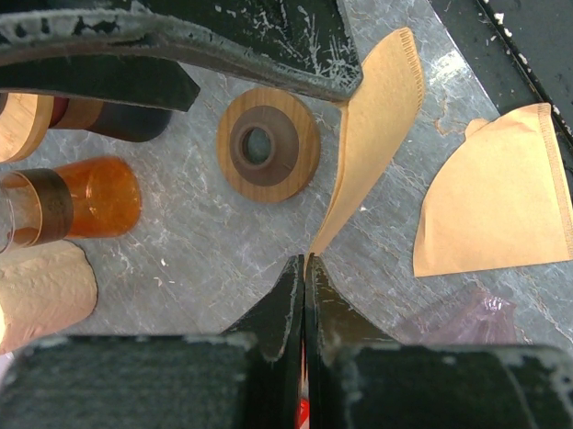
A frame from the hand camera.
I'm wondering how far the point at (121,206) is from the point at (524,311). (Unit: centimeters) Roughly 38.8 cm in a straight line.
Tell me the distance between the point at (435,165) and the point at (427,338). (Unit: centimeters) It's about 14.3 cm.
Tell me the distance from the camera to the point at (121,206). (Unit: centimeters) The depth is 42.7 cm.
